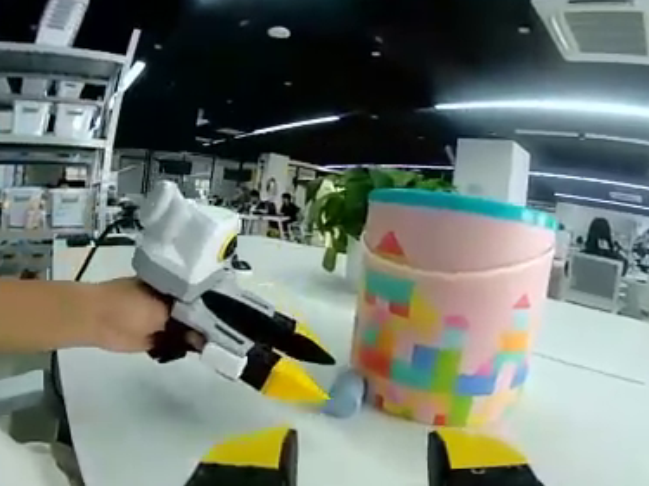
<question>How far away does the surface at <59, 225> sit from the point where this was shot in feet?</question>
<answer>Depth: 6.1 ft.</answer>
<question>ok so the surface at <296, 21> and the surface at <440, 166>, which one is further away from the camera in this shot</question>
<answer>The farther one is the surface at <440, 166>.</answer>
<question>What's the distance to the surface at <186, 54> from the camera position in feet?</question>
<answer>Around 12.2 ft.</answer>
